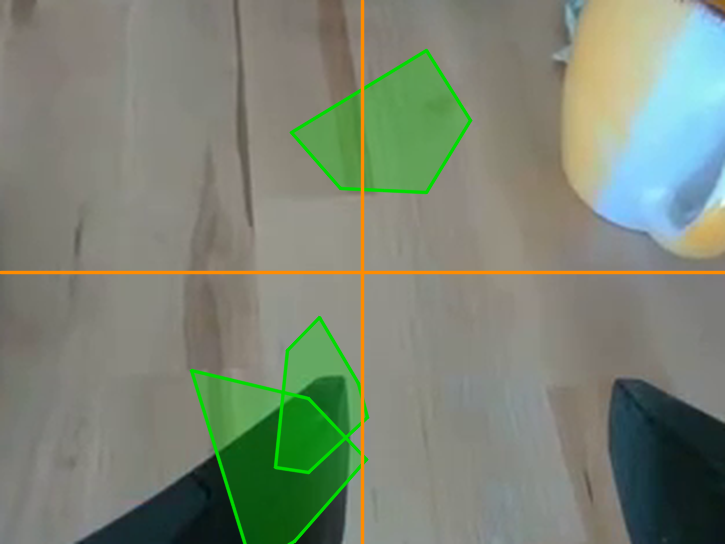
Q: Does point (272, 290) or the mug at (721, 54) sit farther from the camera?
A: point (272, 290)
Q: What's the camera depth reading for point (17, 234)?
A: about 24.8 cm
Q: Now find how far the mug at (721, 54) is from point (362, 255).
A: about 12.6 cm
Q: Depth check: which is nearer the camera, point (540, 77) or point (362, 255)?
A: point (362, 255)
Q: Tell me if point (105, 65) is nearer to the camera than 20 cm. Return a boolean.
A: false
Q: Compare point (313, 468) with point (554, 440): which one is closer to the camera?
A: point (313, 468)
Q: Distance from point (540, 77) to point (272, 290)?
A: about 15.2 cm
